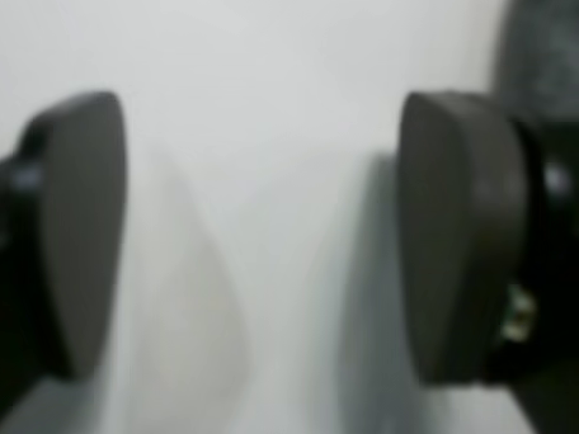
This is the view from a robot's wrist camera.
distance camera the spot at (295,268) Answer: 0.126 m
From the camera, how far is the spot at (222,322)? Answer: 0.127 m
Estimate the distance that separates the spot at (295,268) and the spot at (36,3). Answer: 0.066 m
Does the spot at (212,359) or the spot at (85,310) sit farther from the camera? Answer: The spot at (212,359)
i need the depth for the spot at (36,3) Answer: 0.118 m
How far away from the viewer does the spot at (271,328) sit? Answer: 0.127 m
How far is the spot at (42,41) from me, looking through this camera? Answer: 0.119 m
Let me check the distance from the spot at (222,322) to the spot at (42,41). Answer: 0.060 m
